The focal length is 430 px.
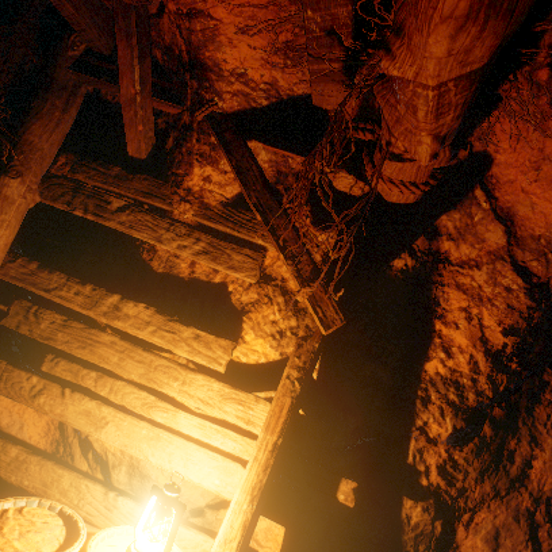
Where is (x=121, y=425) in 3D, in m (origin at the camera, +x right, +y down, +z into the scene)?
(-1.14, 1.11, 3.35)

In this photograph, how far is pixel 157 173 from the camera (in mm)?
3707

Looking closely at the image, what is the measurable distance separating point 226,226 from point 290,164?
704mm

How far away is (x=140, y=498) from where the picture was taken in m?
3.75

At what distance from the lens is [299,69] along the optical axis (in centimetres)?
280

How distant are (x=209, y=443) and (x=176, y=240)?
1.55 metres

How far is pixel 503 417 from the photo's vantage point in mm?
3190

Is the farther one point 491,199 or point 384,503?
point 384,503

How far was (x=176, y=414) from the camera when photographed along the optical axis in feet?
10.9

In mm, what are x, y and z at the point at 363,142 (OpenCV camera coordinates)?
(573, -871, 2754)

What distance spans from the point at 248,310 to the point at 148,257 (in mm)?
970

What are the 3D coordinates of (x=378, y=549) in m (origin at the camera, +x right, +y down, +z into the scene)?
(0.79, 2.07, 3.33)

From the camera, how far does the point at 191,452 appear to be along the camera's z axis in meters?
3.25

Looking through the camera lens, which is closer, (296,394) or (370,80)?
(370,80)

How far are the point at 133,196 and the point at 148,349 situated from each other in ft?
4.07

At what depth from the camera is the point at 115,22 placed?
116 inches

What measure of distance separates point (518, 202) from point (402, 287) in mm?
982

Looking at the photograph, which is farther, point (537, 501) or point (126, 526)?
point (537, 501)

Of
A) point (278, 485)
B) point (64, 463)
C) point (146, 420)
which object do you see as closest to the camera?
point (278, 485)

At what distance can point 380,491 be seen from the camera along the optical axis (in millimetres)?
3316

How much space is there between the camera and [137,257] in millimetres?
3702

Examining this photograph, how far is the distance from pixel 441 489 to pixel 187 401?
6.57 feet

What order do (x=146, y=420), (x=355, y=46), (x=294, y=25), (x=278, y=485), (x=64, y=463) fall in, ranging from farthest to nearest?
(x=64, y=463), (x=146, y=420), (x=278, y=485), (x=294, y=25), (x=355, y=46)
